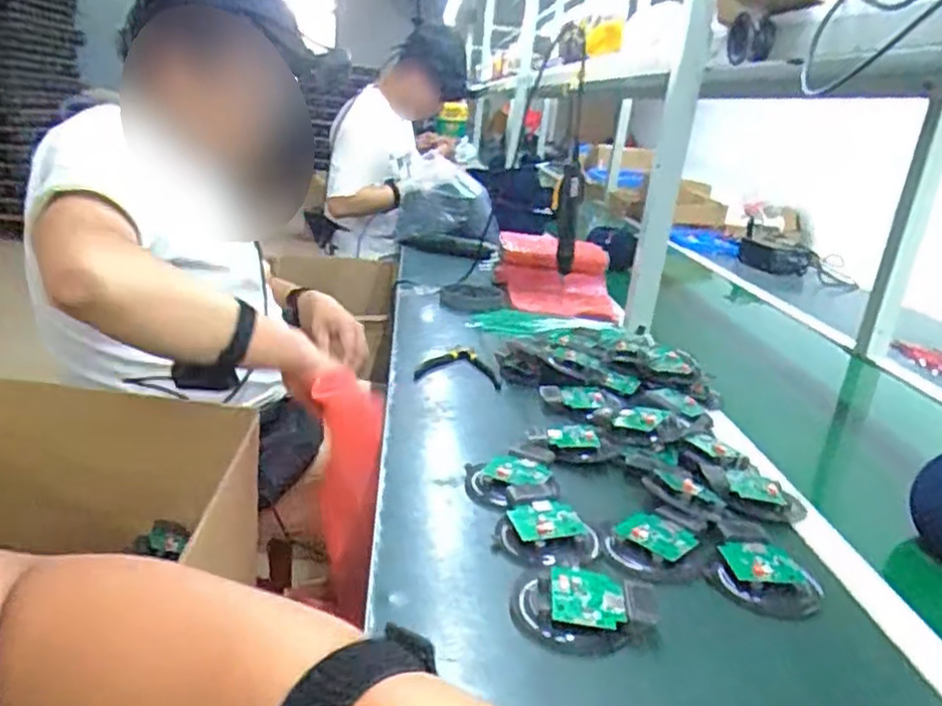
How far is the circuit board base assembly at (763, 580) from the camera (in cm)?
62.2
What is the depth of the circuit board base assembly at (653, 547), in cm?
65.4
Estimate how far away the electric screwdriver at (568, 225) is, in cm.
129.2
